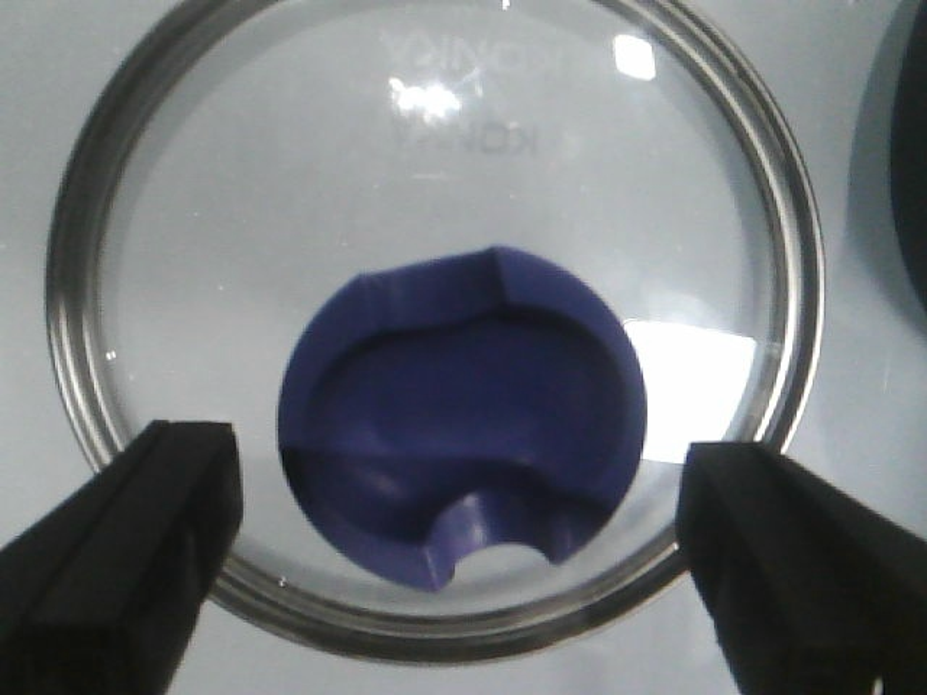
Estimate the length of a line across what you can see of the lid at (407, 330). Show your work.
True size ≈ 17.5 cm
Edge pixels: (49, 330), (817, 330)
Size in pixels = 817 - 49 = 768 px
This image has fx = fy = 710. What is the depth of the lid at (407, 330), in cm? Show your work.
Distance = focal length · true size / size in pixels = 710 · 17.5 / 768 = 16.2 cm
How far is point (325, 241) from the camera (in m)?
0.16
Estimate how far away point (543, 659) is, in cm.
19.7
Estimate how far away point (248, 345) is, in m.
0.17
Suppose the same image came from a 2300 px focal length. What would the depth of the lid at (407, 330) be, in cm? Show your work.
Distance = focal length · true size / size in pixels = 2300 · 17.5 / 768 = 52.4 cm
